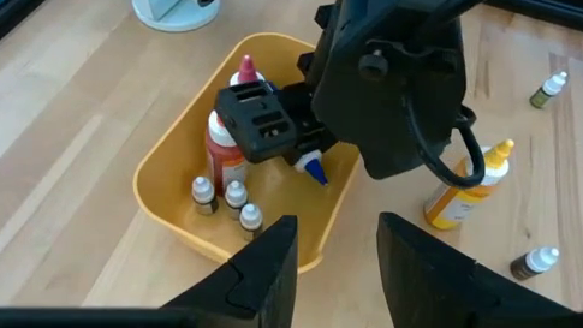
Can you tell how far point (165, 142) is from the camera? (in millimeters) 288
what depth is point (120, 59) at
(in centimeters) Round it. 44
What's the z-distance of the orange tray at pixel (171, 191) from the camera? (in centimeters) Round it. 31
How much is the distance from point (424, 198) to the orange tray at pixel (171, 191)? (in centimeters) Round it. 23
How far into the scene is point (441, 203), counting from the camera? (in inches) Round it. 13
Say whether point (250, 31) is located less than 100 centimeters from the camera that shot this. Yep
